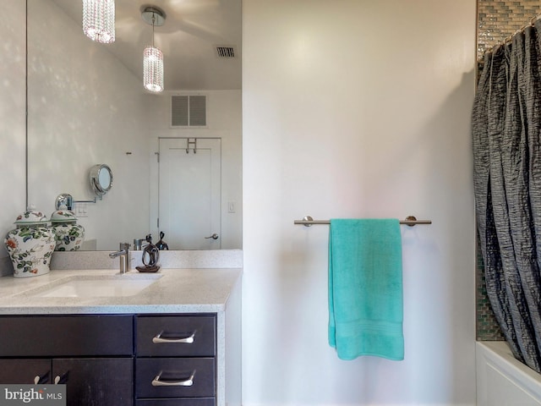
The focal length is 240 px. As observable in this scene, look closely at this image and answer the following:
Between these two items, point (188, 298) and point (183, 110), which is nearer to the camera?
point (188, 298)

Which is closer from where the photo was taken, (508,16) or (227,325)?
(227,325)

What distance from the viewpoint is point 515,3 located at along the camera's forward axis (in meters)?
1.28

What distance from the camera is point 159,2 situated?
1338 millimetres

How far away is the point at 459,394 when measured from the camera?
1317 millimetres

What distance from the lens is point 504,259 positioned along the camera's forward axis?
44.3 inches

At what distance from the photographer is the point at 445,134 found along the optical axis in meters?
1.32

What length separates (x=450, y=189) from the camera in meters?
1.32

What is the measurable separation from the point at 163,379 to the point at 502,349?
1595 millimetres

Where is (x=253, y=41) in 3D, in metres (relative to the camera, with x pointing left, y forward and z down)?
(0.09, 1.32, -0.88)

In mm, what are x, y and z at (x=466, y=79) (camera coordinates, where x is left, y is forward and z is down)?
(-1064, 1314, -669)

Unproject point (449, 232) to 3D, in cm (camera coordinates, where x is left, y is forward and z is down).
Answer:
(-98, 133, 16)

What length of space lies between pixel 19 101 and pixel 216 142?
1073mm

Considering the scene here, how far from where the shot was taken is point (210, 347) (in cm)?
82

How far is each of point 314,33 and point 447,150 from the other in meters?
0.97

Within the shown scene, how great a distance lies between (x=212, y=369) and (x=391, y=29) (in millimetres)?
1801

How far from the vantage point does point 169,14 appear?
1355 mm

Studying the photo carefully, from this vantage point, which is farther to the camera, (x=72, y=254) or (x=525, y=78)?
(x=72, y=254)

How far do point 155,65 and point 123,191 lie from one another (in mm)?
730

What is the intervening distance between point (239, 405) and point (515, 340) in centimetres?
137

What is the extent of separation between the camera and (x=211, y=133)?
1396 millimetres
